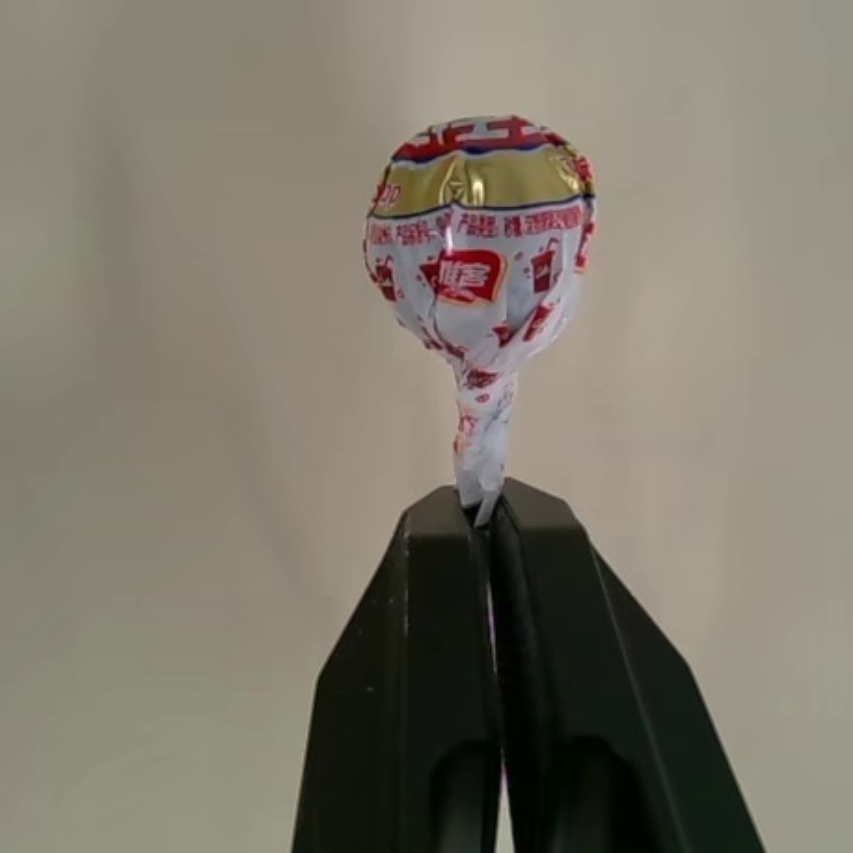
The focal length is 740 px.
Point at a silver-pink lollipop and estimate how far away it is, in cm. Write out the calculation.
Location: (483, 207)
Opposite edges: (369, 276), (555, 337)
Span in the image = √((555 − 369)² + (337 − 276)²) = 196 px
Real span ≈ 2.3 cm
Depth = focal length × real span ÷ span in the image = 740 × 2.3 ÷ 196 = 8.7 cm
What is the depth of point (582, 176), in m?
0.087
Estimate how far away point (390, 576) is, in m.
0.074
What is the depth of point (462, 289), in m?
0.082
